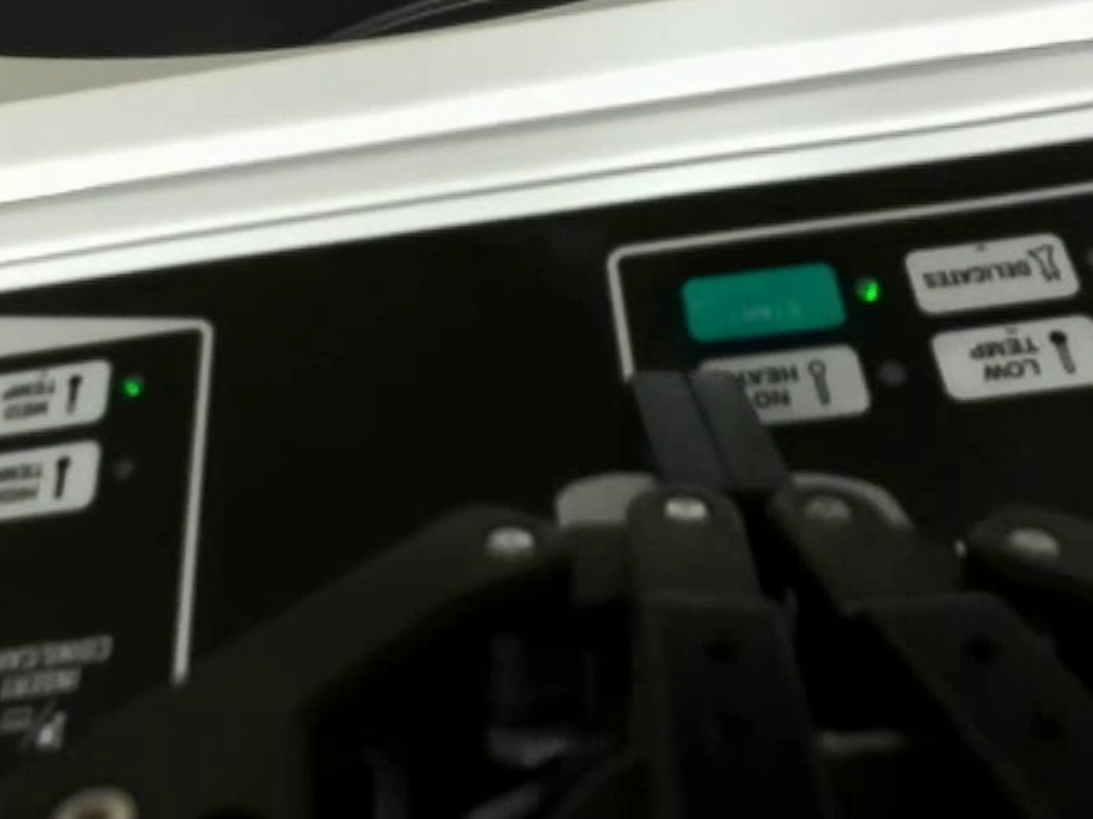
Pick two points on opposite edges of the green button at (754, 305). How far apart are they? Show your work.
True size ≈ 2.4 cm
Endpoints: (685, 314), (841, 294)
Size in pixels = √((841 − 685)² + (314 − 294)²) = 157 px
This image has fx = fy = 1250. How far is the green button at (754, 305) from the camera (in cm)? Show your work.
Depth = focal length × true size ÷ size in pixels = 1250 × 2.4 ÷ 157 = 19.1 cm
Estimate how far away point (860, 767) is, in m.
0.09
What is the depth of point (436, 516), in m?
0.19
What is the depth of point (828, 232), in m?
0.20
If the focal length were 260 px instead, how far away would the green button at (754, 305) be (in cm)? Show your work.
Depth = focal length × true size ÷ size in pixels = 260 × 2.4 ÷ 157 = 4.0 cm
